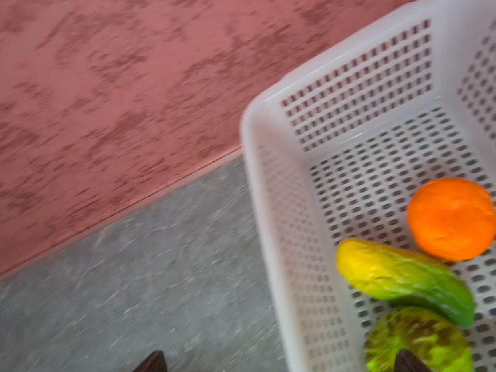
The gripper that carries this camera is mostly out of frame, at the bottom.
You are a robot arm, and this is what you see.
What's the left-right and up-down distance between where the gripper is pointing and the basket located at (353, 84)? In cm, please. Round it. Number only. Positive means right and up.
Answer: [+8, +8]
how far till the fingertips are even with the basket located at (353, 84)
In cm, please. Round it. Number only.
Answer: 27
